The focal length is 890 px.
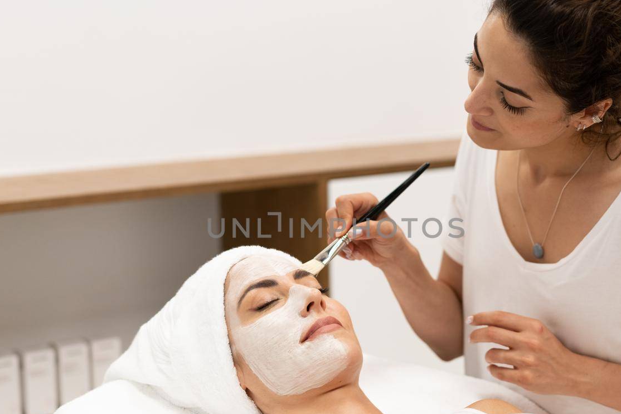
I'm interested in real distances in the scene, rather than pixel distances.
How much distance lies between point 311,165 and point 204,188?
0.30 metres

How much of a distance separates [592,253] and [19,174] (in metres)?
1.28

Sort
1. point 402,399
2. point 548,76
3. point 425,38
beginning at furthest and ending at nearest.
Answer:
point 425,38 > point 402,399 > point 548,76

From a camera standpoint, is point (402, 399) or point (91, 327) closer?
point (402, 399)

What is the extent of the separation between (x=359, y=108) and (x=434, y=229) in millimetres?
402

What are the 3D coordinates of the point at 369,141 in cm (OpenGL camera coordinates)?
(16, 18, -242)

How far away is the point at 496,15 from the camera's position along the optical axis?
1.23 metres

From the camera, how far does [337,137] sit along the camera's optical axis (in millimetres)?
2366

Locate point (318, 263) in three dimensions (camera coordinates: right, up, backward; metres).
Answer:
(0.01, -0.09, -1.35)

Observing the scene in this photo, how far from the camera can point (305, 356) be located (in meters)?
1.24

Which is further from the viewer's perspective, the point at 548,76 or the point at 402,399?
the point at 402,399

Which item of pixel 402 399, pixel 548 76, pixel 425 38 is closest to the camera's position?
pixel 548 76

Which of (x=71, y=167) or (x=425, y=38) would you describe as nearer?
(x=71, y=167)

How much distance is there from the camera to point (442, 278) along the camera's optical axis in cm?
162

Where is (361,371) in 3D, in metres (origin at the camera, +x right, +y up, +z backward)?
(0.09, -0.28, -1.53)

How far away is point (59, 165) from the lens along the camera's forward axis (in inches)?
80.5

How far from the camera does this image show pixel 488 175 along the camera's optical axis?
148 cm

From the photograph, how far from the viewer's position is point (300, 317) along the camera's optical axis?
1.27 meters

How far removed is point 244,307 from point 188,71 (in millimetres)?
999

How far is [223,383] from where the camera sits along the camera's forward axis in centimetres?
128

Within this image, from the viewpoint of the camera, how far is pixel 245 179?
1.92 metres

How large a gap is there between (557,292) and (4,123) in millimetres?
1254

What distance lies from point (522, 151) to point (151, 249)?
1068 millimetres
